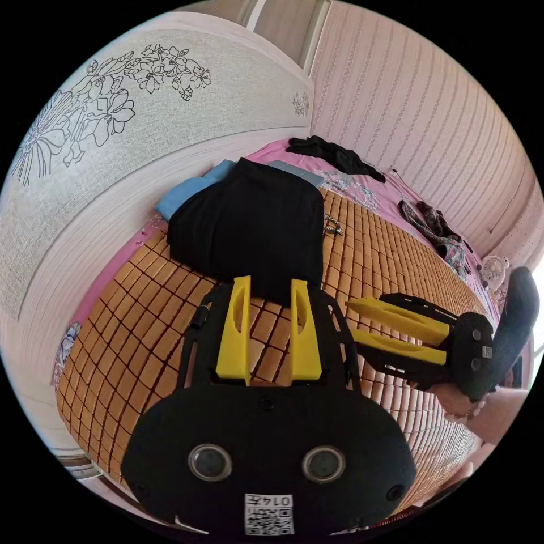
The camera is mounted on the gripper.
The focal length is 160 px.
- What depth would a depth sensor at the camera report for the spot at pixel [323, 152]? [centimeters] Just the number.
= 72.4
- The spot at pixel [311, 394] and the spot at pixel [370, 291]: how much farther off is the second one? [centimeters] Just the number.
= 23.2
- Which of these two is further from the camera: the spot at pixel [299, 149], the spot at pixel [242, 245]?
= spot at pixel [299, 149]
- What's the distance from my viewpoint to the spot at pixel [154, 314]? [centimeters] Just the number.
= 18.3
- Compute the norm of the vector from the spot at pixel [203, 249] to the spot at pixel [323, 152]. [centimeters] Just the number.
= 92.2
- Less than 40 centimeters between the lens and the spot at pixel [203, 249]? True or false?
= True.
